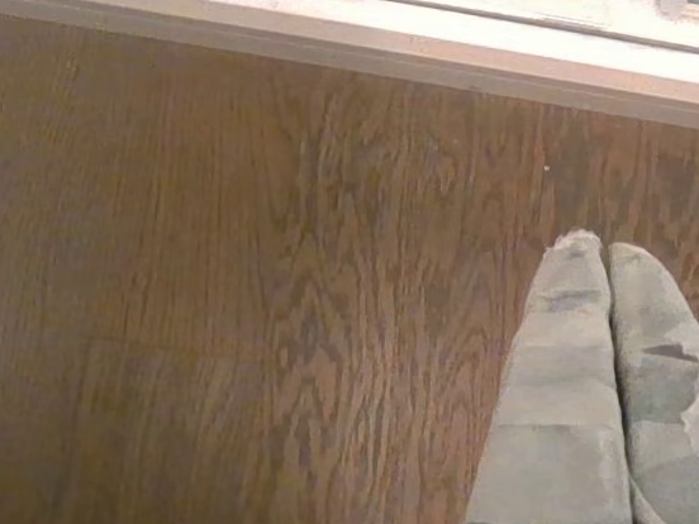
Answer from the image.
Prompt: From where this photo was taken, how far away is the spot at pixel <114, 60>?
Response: 669 mm

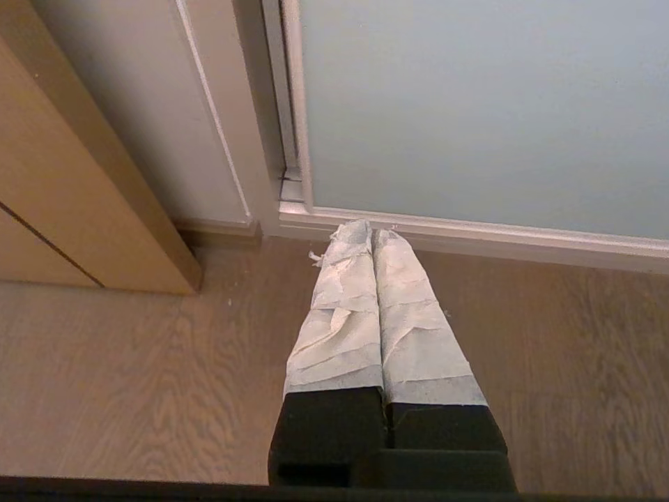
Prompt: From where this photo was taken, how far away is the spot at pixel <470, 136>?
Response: 563 mm

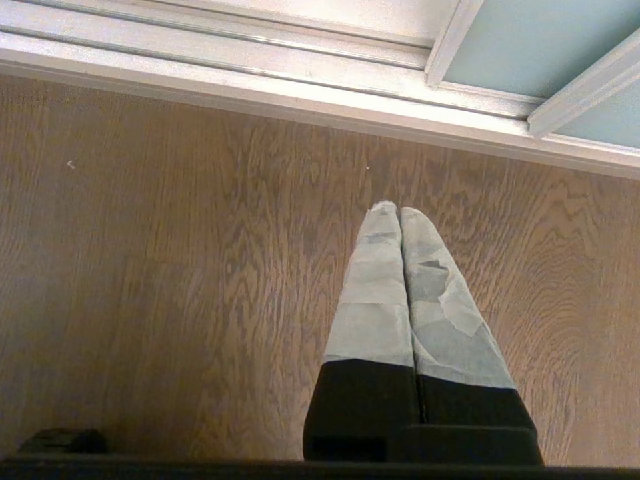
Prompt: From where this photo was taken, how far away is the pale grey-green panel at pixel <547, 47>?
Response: 395 mm

